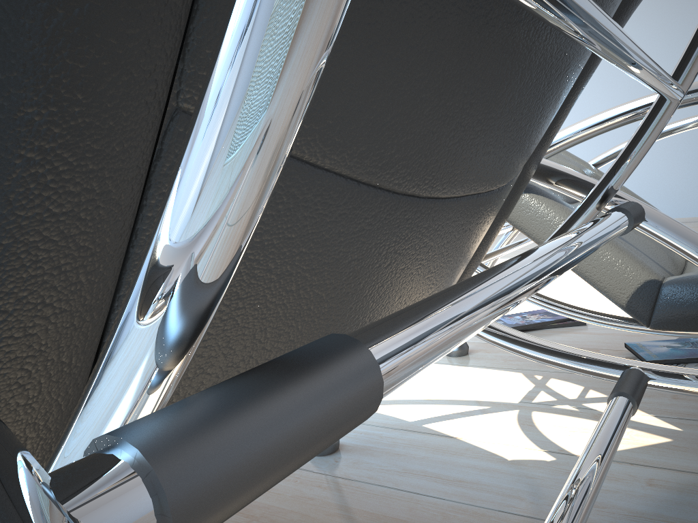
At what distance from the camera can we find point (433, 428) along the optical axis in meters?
1.40

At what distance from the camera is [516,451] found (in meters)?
1.24

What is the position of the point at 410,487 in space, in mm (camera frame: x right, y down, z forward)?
(115, 427, 1142)

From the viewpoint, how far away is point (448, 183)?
393 mm

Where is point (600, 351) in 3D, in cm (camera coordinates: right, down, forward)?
(77, 28, 185)

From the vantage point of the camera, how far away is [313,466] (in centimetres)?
127

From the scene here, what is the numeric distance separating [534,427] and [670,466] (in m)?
0.29

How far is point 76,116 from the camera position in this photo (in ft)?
0.66

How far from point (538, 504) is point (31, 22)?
1072mm

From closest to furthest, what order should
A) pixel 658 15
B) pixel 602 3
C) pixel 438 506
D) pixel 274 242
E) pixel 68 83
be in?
pixel 68 83, pixel 274 242, pixel 602 3, pixel 438 506, pixel 658 15

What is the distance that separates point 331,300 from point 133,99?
0.64 feet

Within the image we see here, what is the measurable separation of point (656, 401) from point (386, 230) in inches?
51.6

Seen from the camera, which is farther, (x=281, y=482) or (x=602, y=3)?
(x=281, y=482)

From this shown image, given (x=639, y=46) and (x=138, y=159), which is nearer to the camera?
(x=138, y=159)

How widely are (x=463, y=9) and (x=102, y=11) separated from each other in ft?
0.58

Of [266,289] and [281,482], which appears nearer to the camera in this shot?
[266,289]

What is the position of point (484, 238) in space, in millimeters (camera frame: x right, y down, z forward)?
(163, -28, 726)

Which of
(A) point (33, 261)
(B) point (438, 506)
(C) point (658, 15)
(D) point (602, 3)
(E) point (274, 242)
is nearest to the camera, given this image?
(A) point (33, 261)

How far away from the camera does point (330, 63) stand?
0.27 metres

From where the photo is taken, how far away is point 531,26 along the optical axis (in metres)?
0.35

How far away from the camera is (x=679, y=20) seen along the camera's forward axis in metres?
4.96

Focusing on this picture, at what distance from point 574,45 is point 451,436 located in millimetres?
1071

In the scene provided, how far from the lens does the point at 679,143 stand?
5092mm
